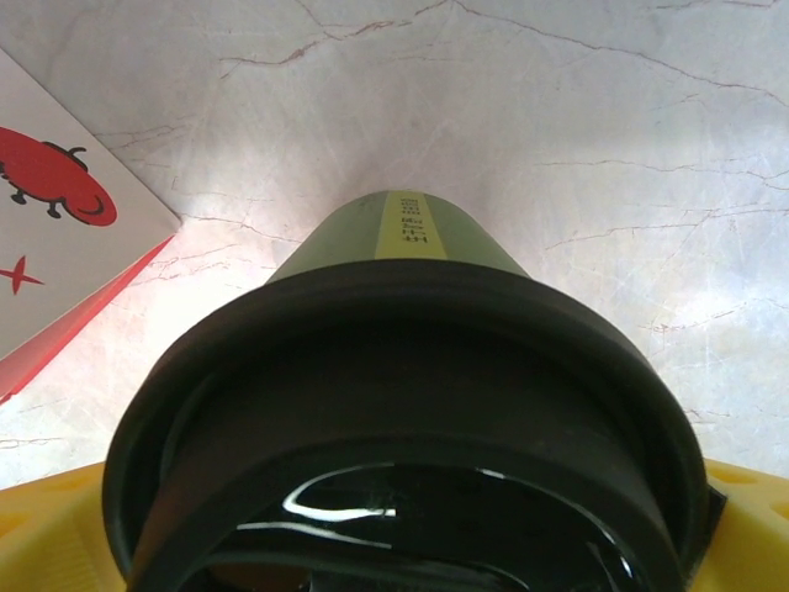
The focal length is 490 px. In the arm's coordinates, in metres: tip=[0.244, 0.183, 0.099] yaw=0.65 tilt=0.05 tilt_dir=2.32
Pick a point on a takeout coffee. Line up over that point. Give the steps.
Takeout coffee: at (402, 370)
Where the gripper would land: (395, 296)
Gap right in the image ≈ 0.001 m
Gap up in the image ≈ 0.039 m, after correcting for the viewing angle (in raw pixels, the point is below the landing spot)
Image right, in the arm's axes = (cos(yaw), sin(yaw)) = (cos(0.65), sin(0.65)) = (0.796, 0.605)
Image up, in the arm's axes = (-sin(yaw), cos(yaw)) = (-0.605, 0.796)
Move = gap right · image right + gap up · image up = 0.001 · (0.796, 0.605) + 0.039 · (-0.605, 0.796) = (-0.023, 0.032) m
New position = tip + move = (0.244, 0.183) + (-0.023, 0.032) = (0.221, 0.215) m
Length of the move = √((-0.023)² + 0.032²) = 0.039 m
Already lined up (within 0.02 m)? 0.039 ≥ 0.02, so no
